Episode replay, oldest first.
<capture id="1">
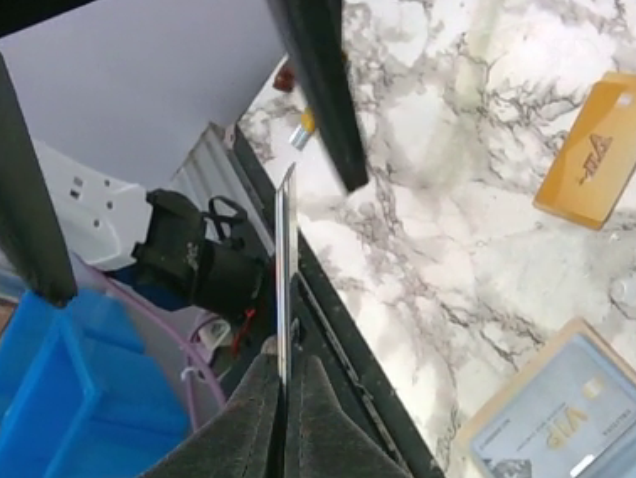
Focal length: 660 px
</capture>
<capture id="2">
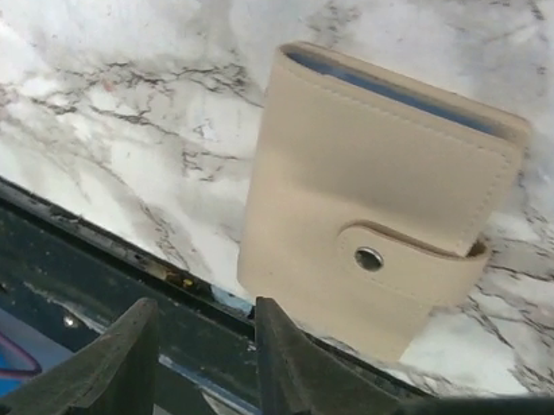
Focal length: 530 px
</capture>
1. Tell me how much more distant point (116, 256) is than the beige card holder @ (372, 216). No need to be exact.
Something like 133 mm.
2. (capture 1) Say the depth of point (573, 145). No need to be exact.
It's roughly 424 mm from the lens.
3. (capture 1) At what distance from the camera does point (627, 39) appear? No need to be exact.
Somewhere near 425 mm.
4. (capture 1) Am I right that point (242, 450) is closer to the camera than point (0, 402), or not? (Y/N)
Y
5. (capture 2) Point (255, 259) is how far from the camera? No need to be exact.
The depth is 217 mm.
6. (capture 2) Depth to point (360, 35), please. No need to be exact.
About 162 mm.
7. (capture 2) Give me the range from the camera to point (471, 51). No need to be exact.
I'd say 150 mm.
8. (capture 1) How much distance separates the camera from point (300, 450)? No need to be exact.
Roughly 87 mm from the viewpoint.
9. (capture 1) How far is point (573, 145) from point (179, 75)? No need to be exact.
Somewhere around 520 mm.
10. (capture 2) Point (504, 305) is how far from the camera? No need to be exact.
I'd estimate 190 mm.
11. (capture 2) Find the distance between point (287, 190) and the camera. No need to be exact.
I'd estimate 192 mm.
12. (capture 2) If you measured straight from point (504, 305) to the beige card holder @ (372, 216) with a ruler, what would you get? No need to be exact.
They're about 58 mm apart.
